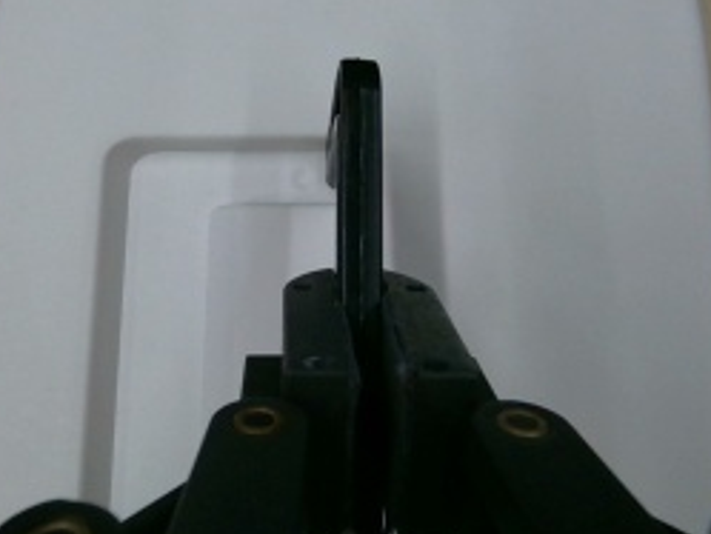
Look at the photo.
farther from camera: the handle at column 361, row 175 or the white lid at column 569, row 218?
The white lid
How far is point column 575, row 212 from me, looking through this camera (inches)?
Roughly 5.8 inches
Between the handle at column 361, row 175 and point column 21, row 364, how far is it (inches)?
Roughly 3.5 inches
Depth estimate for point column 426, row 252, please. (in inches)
Roughly 5.9 inches
